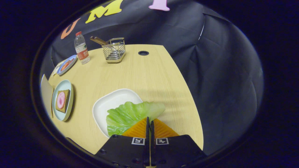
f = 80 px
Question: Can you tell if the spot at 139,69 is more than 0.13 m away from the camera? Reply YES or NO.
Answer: YES

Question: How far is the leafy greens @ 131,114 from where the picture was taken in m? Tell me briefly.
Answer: 0.145 m.

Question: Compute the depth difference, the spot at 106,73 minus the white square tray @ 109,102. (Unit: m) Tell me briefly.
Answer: 0.072 m behind.

